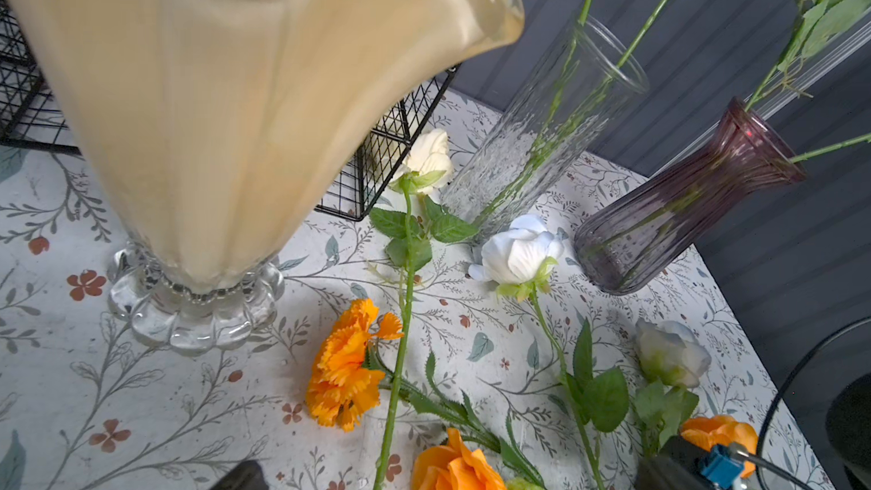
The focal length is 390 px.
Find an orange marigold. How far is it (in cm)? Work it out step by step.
Location: (344, 392)
Edge pixels: (318, 352), (383, 375)
Apparent size = √((383 − 318)² + (375 − 352)²) = 69 px
Real size ≈ 3.9 cm
Depth = focal length × real size / apparent size = 390 × 3.9 / 69 = 22.0 cm
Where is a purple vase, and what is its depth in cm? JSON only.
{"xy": [634, 237], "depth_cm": 44.0}
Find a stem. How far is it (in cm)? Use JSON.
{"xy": [398, 378], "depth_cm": 26.1}
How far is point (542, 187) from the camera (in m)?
0.34
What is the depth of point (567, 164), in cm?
32.8
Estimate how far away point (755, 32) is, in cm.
58.1
